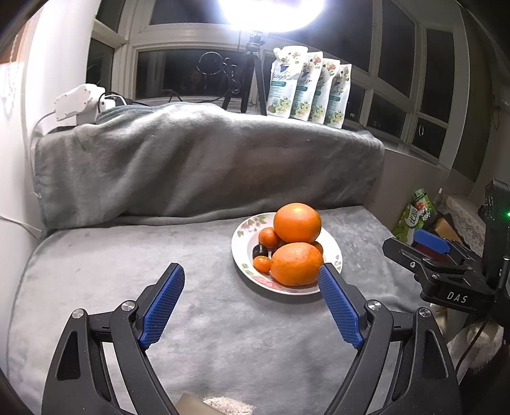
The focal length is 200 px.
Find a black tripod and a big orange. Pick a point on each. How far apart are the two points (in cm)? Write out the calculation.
Black tripod: at (254, 64), depth ≈ 34.3 cm
Big orange: at (296, 222), depth ≈ 27.0 cm
Offset across the image ≈ 34.6 cm
Depth offset = 34.3 − 27.0 = 7.3 cm
Total distance = √(offset across the image² + depth offset²) = √(34.6² + 7.3²) = 35.4 cm
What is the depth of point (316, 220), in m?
0.27
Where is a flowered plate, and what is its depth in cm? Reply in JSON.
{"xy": [245, 238], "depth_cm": 31.7}
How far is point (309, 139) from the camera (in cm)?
35.5
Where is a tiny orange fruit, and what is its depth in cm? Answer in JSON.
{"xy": [261, 262], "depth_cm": 27.2}
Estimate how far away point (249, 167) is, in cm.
34.7
